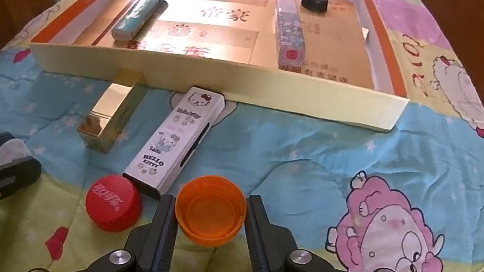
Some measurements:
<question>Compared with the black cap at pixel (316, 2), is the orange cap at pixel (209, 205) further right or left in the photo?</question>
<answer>left</answer>
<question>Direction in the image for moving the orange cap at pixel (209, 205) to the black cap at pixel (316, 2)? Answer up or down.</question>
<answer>up</answer>
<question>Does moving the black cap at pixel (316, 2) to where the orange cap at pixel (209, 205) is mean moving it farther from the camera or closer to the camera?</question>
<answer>closer</answer>
